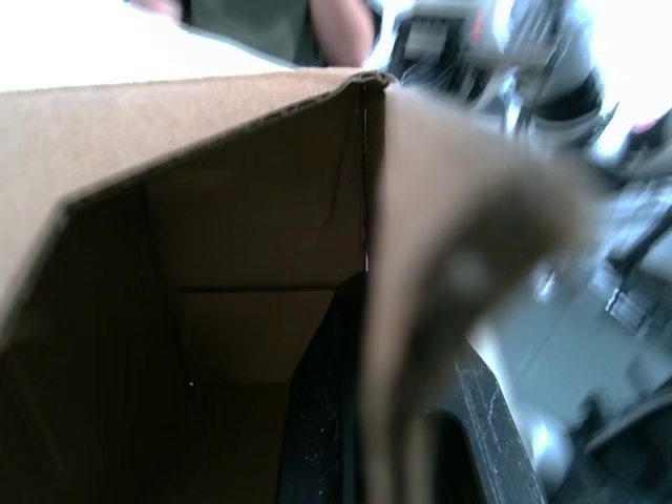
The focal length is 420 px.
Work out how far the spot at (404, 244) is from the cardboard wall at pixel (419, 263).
0.5 cm
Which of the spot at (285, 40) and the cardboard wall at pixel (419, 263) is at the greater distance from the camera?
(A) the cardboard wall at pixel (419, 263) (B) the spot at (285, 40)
B
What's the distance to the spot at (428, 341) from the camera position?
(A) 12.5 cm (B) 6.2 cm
B
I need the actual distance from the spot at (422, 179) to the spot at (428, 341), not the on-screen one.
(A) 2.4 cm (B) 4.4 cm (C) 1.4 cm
A
